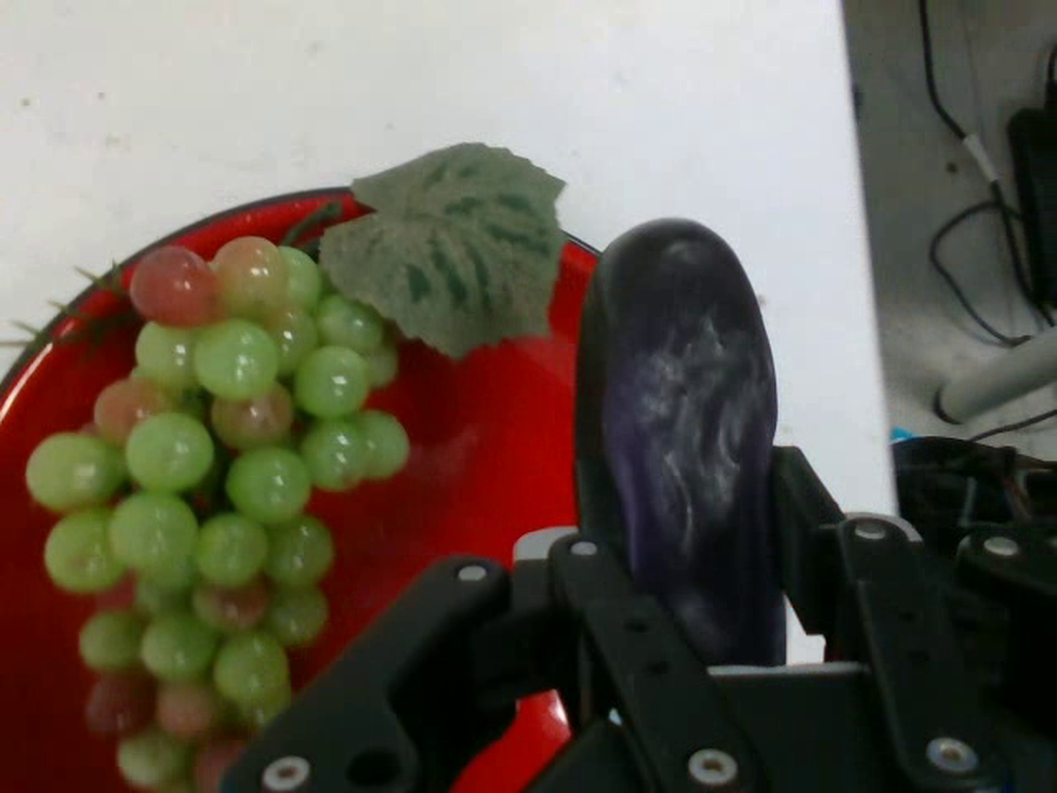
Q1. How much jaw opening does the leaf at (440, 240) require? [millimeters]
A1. approximately 69 mm

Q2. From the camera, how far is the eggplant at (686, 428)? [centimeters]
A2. approximately 18.6 cm

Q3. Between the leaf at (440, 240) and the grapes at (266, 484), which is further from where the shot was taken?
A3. the leaf

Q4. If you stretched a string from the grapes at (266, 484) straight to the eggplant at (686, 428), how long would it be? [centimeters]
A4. approximately 12.1 cm

